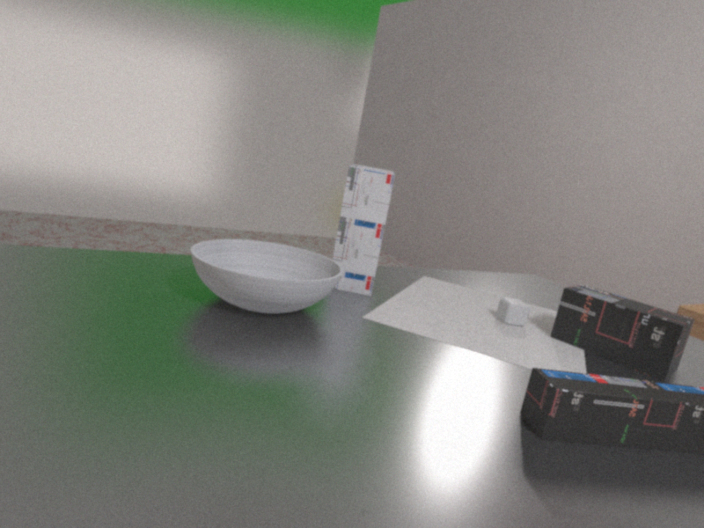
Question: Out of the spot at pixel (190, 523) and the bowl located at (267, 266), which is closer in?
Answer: the spot at pixel (190, 523)

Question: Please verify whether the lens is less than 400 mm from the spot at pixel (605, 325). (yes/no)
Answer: no

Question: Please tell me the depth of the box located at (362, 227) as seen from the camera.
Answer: 689 mm

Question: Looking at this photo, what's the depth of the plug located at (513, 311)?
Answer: 685 mm

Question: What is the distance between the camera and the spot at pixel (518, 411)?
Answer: 446 mm

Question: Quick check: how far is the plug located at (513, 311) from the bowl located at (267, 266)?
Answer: 327 mm

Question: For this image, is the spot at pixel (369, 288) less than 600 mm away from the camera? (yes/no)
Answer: no

